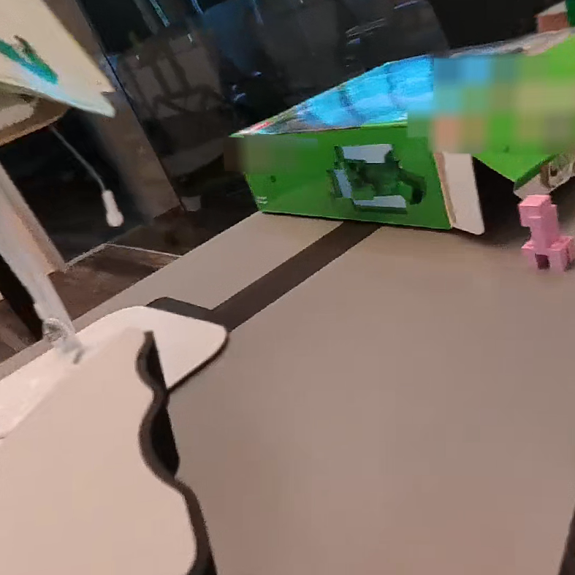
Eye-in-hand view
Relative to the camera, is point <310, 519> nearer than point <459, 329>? yep
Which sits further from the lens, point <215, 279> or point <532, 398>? point <215, 279>
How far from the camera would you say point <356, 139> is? approximately 44.1 cm
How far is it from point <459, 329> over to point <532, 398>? approximately 7.2 cm
